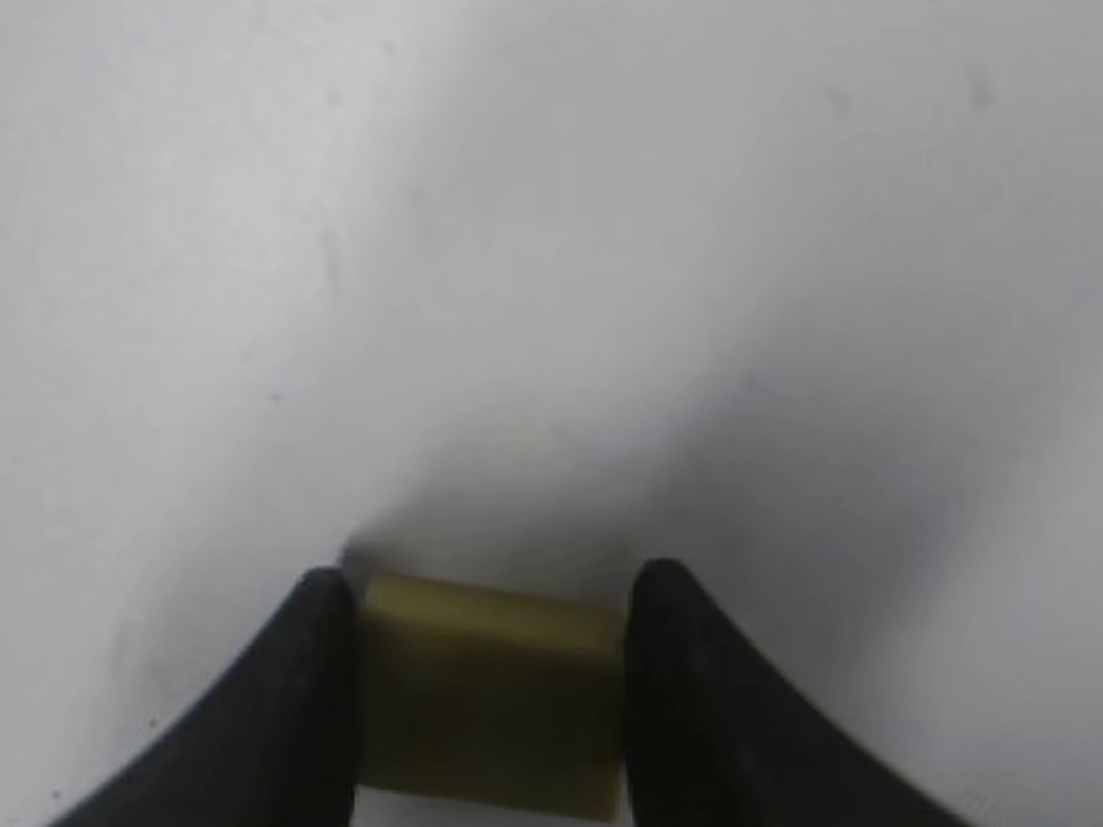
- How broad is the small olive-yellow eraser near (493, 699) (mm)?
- Close to 26 mm.
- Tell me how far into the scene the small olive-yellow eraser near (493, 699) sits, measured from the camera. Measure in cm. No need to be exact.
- I'd say 11 cm.
